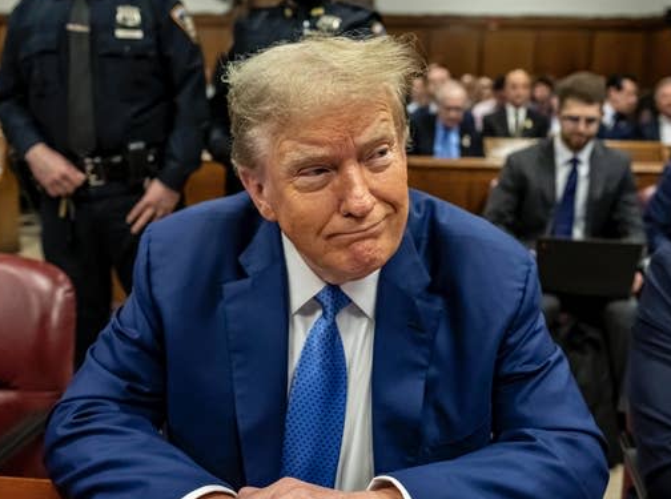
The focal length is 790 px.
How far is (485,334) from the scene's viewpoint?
3.93ft

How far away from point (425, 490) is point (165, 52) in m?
2.26

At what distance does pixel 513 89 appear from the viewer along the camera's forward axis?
27.2 feet

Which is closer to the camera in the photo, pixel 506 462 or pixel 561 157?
pixel 506 462

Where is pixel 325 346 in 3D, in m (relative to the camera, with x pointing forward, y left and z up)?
(1.21, 0.02, -0.15)

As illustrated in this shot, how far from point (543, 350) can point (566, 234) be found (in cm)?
269

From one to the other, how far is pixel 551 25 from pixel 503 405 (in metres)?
13.0

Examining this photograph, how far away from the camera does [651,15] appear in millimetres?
13037

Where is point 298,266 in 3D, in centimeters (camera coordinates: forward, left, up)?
(126, 6, -3)

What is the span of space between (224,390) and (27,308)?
658 millimetres

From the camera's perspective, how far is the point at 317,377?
3.96ft

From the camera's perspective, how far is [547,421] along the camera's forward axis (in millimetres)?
1157

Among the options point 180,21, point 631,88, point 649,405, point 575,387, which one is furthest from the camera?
point 631,88

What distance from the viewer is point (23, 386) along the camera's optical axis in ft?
5.49

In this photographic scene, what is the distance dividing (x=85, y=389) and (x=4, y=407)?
1.89ft

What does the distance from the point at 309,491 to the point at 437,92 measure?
24.2 feet

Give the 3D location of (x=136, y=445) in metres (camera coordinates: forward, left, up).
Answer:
(1.11, 0.28, -0.28)

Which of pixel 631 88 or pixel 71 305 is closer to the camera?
pixel 71 305

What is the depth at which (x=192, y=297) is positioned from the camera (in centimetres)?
124

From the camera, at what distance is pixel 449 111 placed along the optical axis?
6.96 m

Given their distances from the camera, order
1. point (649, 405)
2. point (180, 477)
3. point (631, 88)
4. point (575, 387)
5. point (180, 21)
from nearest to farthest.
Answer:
1. point (180, 477)
2. point (575, 387)
3. point (649, 405)
4. point (180, 21)
5. point (631, 88)

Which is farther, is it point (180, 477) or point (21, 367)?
point (21, 367)

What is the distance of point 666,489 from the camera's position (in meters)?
1.48
